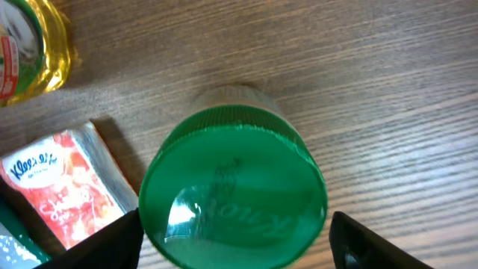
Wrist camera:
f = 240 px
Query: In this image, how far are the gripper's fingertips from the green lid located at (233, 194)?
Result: Estimated at 17 mm.
